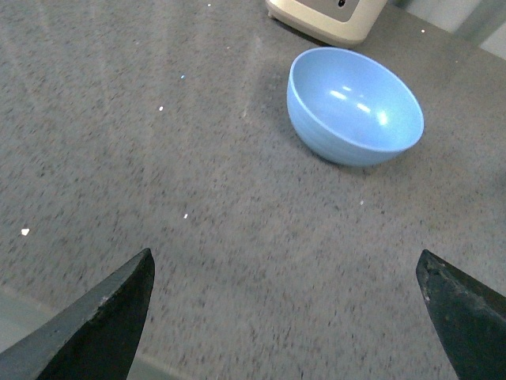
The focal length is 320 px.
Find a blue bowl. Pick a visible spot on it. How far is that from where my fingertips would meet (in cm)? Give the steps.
Where the fingertips would meet: pixel (280, 261), depth: about 10.2 cm
Blue bowl: pixel (353, 112), depth: about 35.2 cm
Forward = object depth - fingertip depth = 35.2 - 10.2 = 25.0 cm
Right of the fingertips: about 10.4 cm
Down from the fingertips: about -11.3 cm
Total distance = sqrt(forward^2 + right^2 + down^2) = sqrt(25.0^2 + 10.4^2 + (-11.3)^2) = 29.3 cm
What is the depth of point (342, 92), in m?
0.352
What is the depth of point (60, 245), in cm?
20.9
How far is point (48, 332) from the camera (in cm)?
6.4
